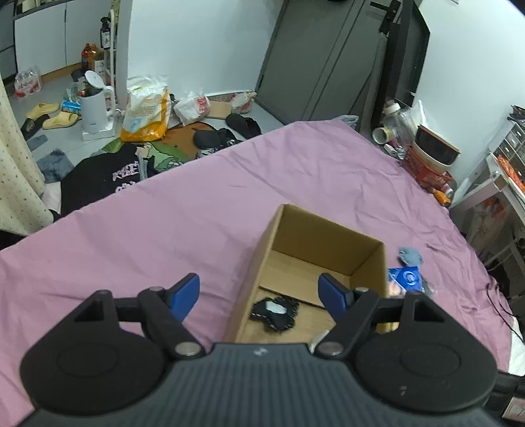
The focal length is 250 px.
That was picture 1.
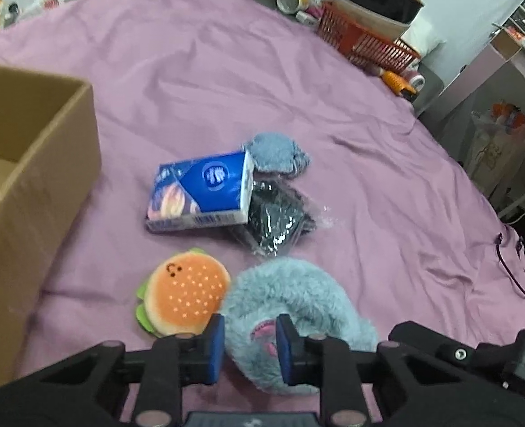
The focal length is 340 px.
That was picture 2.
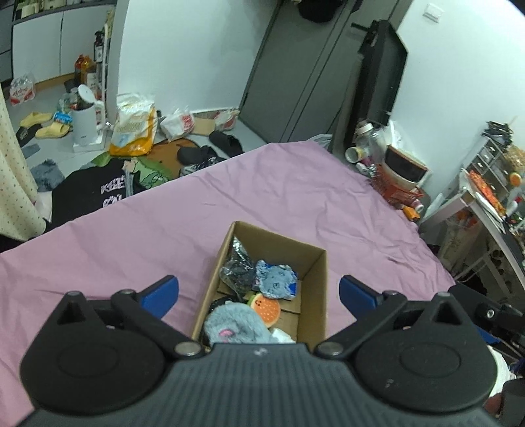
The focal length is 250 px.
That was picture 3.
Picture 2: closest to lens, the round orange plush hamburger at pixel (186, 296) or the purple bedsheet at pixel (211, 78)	the round orange plush hamburger
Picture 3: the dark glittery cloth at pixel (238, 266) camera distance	35.0 cm
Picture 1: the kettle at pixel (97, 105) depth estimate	87.9 cm
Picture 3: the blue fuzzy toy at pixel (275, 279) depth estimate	36.6 cm
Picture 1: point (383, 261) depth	28.8 cm
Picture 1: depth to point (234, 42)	115.0 cm
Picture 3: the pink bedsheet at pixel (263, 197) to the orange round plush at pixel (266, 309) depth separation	20.5 cm
